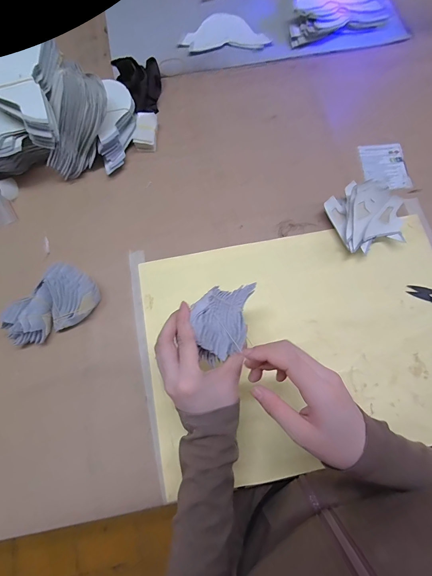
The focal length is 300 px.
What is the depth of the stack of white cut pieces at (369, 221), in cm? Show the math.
Edge pixels: (323, 205), (402, 205)
Real size ≈ 11.7 cm
Size in the image = 402 - 323 = 79 px
Depth = focal length · real size / size in the image = 300 · 11.7 / 79 = 44.4 cm
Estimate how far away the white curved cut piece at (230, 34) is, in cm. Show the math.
Edge pixels: (177, 45), (269, 38)
Real size ≈ 18.1 cm
Size in the image = √((269 - 177)² + (45 - 38)²) = 92 px
Depth = focal length · real size / size in the image = 300 · 18.1 / 92 = 59.0 cm
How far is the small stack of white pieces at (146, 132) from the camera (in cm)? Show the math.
Edge pixels: (146, 112), (143, 150)
Real size ≈ 6.4 cm
Size in the image = √((146 - 143)² + (150 - 112)²) = 38 px
Depth = focal length · real size / size in the image = 300 · 6.4 / 38 = 50.5 cm
